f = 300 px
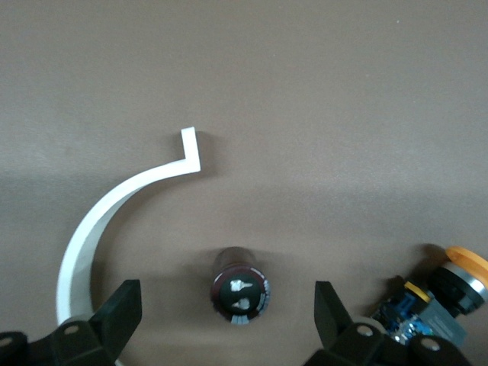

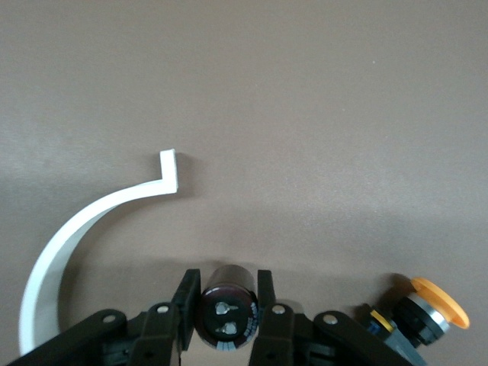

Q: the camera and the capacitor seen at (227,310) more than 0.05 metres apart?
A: yes
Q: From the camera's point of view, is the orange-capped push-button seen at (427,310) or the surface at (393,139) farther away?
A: the surface at (393,139)
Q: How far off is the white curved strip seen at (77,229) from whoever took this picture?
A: around 0.162 metres
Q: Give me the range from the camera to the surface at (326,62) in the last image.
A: around 0.210 metres
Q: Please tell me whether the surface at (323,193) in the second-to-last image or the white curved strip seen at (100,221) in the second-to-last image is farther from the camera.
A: the surface at (323,193) in the second-to-last image
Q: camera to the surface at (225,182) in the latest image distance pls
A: around 0.197 metres
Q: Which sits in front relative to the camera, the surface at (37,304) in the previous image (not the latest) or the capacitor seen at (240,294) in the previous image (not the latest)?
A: the capacitor seen at (240,294) in the previous image (not the latest)
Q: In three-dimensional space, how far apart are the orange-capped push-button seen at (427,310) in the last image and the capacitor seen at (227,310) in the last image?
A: around 0.135 metres
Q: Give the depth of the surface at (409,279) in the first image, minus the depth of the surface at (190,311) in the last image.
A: 0.066 metres
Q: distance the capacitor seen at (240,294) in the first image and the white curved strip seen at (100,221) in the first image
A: around 0.086 metres
